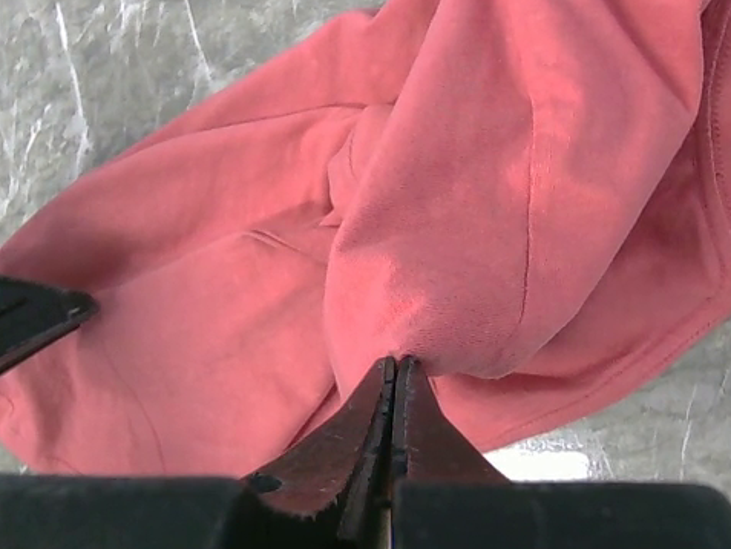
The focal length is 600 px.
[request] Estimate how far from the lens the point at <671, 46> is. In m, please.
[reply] Approximately 0.194 metres.
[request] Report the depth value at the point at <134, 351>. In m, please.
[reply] Approximately 0.359 metres.
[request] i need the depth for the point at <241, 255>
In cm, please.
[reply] Approximately 30.0 centimetres.
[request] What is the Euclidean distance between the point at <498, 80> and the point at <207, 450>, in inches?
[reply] Approximately 10.1 inches.
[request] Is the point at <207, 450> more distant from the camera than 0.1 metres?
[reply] Yes.
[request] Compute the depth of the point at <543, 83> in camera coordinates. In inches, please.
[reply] Approximately 7.5 inches.
